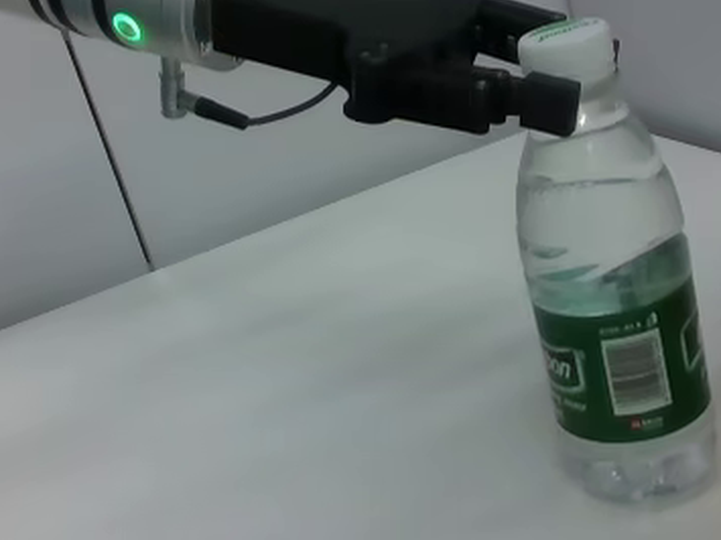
Comparing point (x=405, y=189) and point (x=648, y=502), the smaller distance from the camera belongs to point (x=648, y=502).
From the lens, the bottle located at (x=616, y=311) is about 43.1 cm away.
The range from the camera to point (x=417, y=437) is 56.3 cm.
In camera coordinates, point (x=133, y=25) has a depth of 45.5 cm.
The range from the camera to point (x=553, y=122) is 40.9 cm.
Out of point (x=240, y=155) and point (x=533, y=264), the one further from the camera is point (x=240, y=155).
